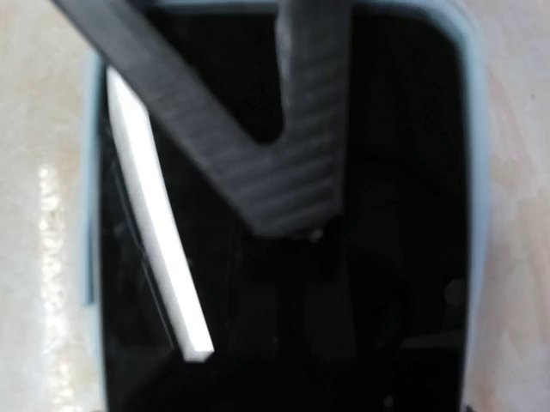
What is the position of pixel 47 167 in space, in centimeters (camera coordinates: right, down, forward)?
(-8.4, -1.5, 15.4)

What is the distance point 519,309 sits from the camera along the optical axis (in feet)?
0.498

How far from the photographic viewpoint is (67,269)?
14.3 centimetres

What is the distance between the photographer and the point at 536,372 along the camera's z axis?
0.475 ft

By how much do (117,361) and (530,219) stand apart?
16.6 cm

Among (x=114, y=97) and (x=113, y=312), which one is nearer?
(x=113, y=312)

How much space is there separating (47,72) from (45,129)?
0.027 metres

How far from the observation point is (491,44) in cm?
19.0

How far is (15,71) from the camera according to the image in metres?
0.165

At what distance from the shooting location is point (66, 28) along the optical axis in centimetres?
17.3

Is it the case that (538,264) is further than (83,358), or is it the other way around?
(538,264)

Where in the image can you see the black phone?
(395, 215)

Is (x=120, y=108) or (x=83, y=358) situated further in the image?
(x=120, y=108)

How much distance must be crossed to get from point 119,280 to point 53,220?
0.111ft

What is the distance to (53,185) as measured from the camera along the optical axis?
0.499 feet

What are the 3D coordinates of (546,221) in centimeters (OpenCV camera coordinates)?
(11.5, 0.6, 16.4)

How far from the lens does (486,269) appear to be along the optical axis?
15.6 cm
